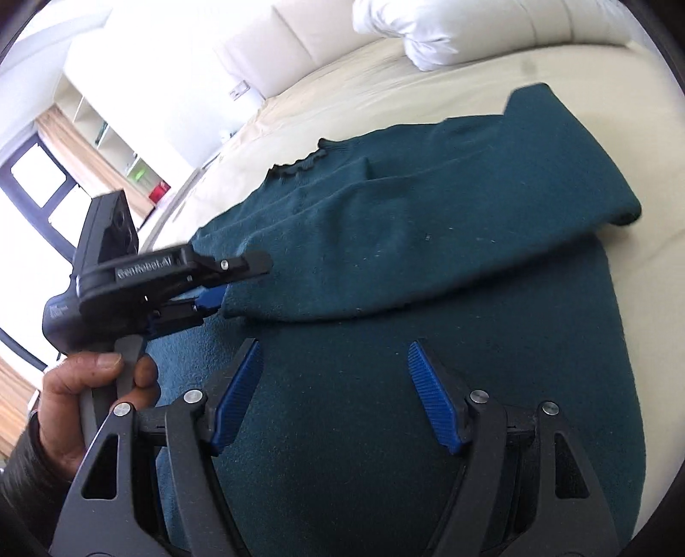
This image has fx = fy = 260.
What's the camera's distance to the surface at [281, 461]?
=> About 13.7 centimetres from the camera.
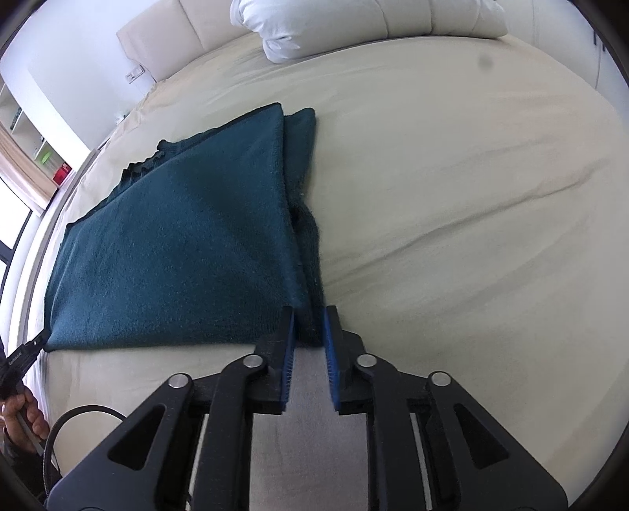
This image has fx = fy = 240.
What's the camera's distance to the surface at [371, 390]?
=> About 6.9 centimetres from the camera.
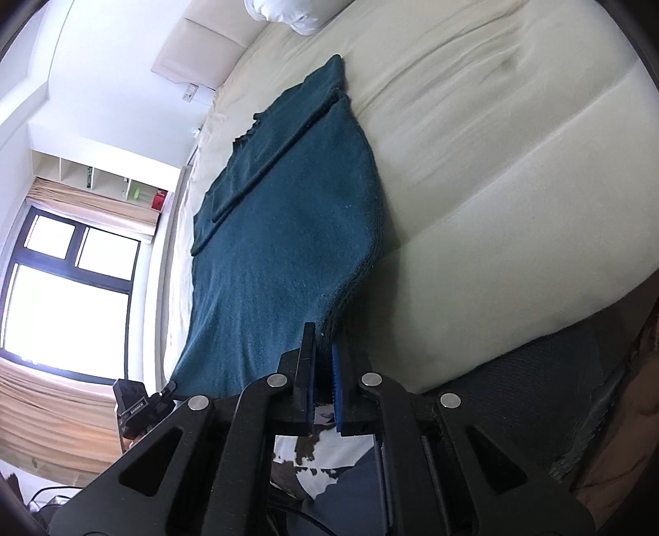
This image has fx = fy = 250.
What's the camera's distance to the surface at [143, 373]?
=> About 194.5 centimetres from the camera.
